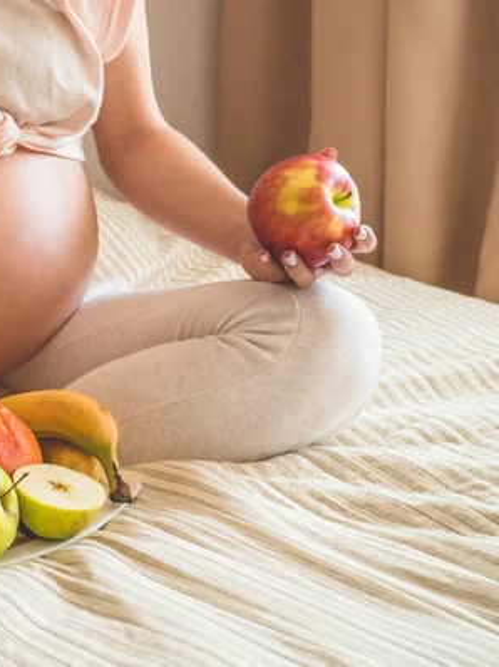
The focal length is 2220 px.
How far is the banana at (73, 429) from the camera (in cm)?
162.0
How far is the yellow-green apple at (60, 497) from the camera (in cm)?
155.6
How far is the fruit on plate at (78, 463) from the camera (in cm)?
162.9
